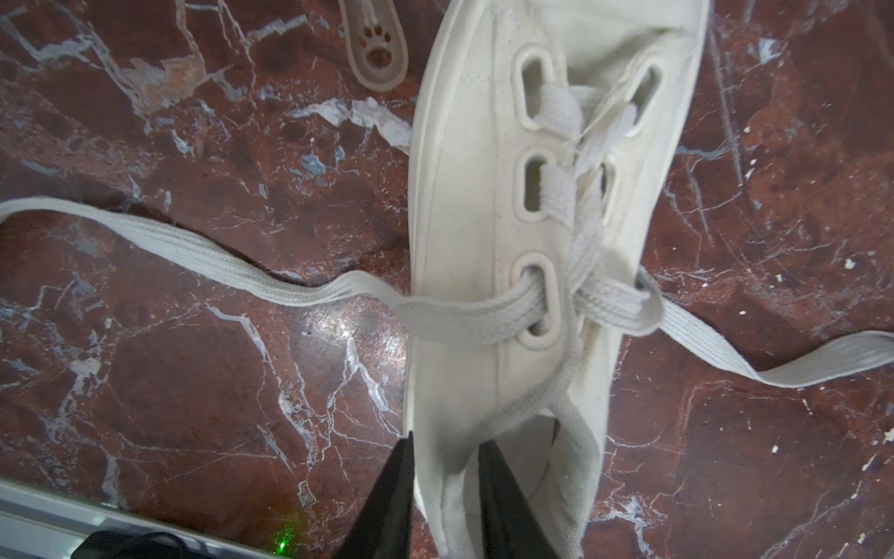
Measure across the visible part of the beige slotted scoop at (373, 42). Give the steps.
Physical size ≈ 2.2 cm
Edge pixels: (347, 47), (404, 38)
Apparent size = sqrt((404 - 347)^2 + (47 - 38)^2) = 58 px
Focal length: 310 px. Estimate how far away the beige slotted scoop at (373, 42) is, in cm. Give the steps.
Depth = focal length * physical size / apparent size = 310 * 2.2 / 58 = 11.8 cm
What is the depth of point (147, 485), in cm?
17.3
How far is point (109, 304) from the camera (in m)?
0.15
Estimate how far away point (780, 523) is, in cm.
21.8
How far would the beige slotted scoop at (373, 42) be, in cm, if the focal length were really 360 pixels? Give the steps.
Depth = focal length * physical size / apparent size = 360 * 2.2 / 58 = 13.7 cm
